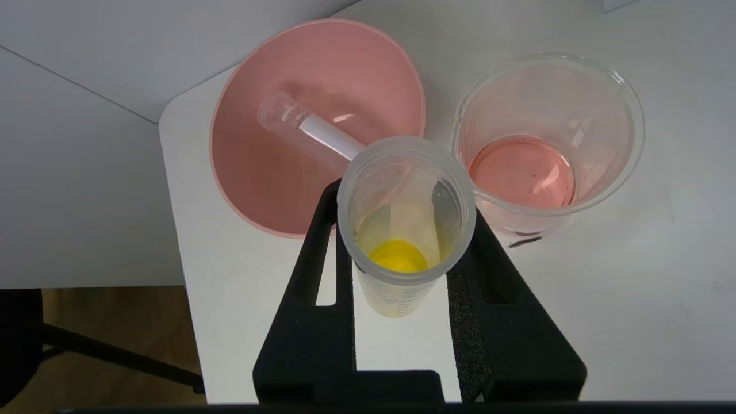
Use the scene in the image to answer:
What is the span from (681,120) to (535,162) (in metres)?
0.097

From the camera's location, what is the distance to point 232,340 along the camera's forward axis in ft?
1.014

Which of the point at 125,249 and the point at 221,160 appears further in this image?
the point at 125,249

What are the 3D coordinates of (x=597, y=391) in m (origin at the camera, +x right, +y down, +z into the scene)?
(0.147, 0.118, 0.231)

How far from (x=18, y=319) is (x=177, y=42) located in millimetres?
784

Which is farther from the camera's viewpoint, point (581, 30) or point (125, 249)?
point (125, 249)

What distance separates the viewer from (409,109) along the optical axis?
0.252 metres

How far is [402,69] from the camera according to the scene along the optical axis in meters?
0.239

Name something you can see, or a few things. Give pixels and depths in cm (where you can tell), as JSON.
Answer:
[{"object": "pink bowl", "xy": [276, 195], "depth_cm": 28.3}, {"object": "beaker", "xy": [545, 143]}, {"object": "emptied tube", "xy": [304, 126], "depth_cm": 26.5}]

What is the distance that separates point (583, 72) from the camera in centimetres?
17.2

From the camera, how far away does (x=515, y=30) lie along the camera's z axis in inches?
11.47

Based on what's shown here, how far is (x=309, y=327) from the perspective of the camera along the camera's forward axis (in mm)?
74

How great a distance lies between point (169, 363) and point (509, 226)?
50.36 inches

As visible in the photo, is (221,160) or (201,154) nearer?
(221,160)

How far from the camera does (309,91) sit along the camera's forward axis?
0.978 ft

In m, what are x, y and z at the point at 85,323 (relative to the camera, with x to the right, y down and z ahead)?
(-0.991, 0.424, 1.307)

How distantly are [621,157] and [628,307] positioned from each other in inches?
4.83

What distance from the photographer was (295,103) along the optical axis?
0.276 m
